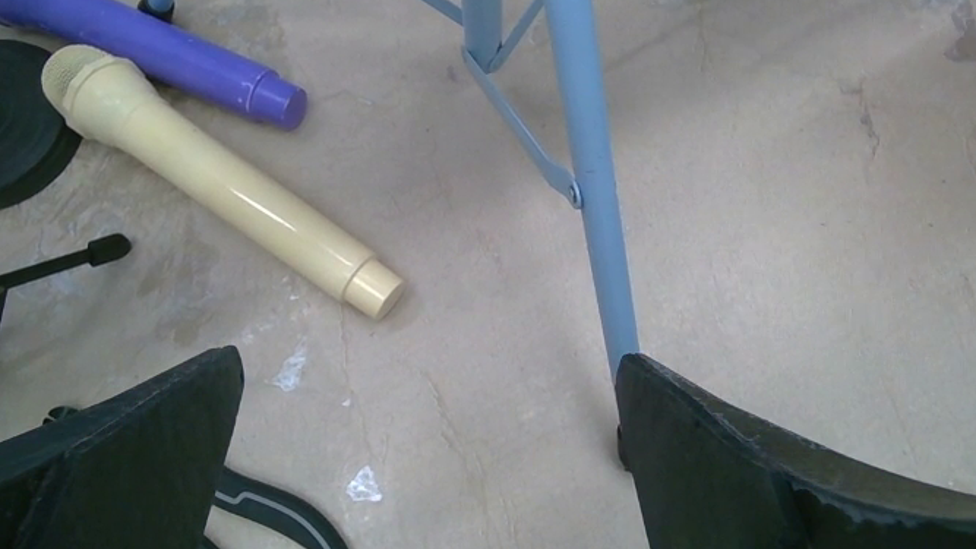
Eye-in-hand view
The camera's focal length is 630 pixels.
Which is closer to the tips of the gripper's fingers, the purple microphone at <123, 28> or the pale-blue music rack at <577, 141>?
The pale-blue music rack.
Relative position in the image: is the tan microphone at <226, 185> right or left of the pale-blue music rack at <577, 141>?
Left.
i need to know: does the pale-blue music rack at <577, 141> go farther from the camera or closer to the camera when it's moved to the tan microphone at <226, 185>?
Farther.
